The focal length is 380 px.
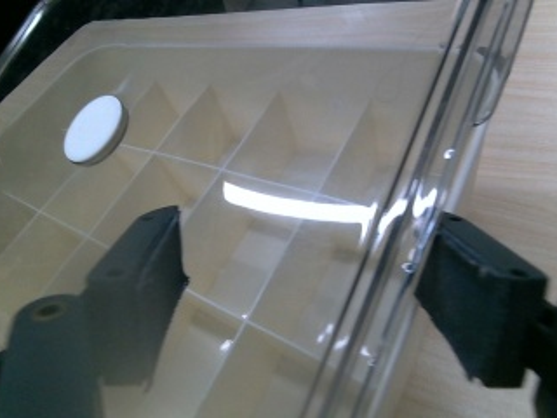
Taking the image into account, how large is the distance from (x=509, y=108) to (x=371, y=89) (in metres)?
0.096

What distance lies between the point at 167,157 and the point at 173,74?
77 millimetres

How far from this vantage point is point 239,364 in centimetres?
14.8

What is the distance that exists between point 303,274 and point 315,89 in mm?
100

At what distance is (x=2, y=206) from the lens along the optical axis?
250 millimetres

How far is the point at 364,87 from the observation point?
19.0cm

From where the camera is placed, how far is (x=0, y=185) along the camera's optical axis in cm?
25.2

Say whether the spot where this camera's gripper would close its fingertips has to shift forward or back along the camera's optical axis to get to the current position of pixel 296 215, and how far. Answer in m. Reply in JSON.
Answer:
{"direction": "forward", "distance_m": 0.089}

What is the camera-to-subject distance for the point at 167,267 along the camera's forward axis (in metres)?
0.083

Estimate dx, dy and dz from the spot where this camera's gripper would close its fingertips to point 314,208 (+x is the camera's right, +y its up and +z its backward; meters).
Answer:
(0.012, 0.007, -0.059)

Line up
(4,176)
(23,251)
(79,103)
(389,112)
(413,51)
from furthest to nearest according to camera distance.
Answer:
(79,103) > (4,176) > (23,251) > (389,112) > (413,51)

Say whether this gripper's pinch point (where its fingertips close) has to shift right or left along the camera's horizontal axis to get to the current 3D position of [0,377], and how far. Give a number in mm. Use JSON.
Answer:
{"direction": "left", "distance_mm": 41}

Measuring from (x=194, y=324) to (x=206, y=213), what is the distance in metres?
0.063

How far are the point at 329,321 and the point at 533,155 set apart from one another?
0.139 metres

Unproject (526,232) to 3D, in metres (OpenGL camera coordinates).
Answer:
(0.117, -0.011, -0.183)

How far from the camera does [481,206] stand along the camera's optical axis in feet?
0.648

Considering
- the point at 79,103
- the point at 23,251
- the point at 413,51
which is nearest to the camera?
the point at 413,51

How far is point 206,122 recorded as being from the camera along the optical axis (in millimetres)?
251

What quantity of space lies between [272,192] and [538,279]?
0.439 feet

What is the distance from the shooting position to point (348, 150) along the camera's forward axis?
19.0cm

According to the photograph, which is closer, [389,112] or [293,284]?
[293,284]

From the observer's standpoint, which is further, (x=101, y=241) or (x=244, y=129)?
(x=244, y=129)

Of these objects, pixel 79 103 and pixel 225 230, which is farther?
pixel 79 103

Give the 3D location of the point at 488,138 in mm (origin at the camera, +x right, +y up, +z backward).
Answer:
(119, 40, -220)

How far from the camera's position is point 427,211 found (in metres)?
0.093

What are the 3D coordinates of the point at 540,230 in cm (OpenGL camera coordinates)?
(12.3, -1.0, -18.2)

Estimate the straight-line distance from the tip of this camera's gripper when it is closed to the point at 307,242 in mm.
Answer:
63
